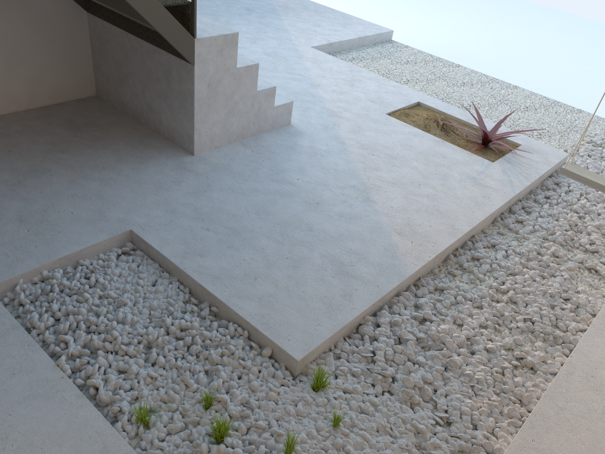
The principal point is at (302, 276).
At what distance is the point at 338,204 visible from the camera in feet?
10.5

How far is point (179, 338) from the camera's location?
2334 mm

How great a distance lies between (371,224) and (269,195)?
0.64 meters

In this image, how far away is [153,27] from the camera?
274 centimetres

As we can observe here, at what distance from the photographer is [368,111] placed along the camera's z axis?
14.5 ft

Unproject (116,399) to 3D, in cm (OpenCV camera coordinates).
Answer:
(-71, 47, 199)

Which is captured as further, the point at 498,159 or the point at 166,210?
the point at 498,159

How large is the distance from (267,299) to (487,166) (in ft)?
7.61

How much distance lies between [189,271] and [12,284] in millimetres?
788

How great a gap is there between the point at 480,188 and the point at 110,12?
271cm

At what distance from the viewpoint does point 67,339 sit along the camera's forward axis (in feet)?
7.14

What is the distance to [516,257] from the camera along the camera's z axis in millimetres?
3169

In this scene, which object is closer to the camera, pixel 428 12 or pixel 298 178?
pixel 298 178

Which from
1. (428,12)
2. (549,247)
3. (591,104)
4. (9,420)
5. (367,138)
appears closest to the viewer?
(9,420)

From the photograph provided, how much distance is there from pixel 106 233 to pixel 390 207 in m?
1.67

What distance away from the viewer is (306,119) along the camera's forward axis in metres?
4.12

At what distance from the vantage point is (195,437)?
1947 millimetres

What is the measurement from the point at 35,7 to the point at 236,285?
238cm

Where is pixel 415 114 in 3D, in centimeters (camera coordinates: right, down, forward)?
(97, -139, 449)

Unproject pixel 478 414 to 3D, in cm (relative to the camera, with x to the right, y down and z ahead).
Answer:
(74, 58, 220)

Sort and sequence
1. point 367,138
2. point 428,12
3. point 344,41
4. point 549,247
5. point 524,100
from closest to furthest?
point 549,247 < point 367,138 < point 524,100 < point 344,41 < point 428,12

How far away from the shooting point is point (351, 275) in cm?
268

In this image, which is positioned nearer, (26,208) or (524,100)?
(26,208)
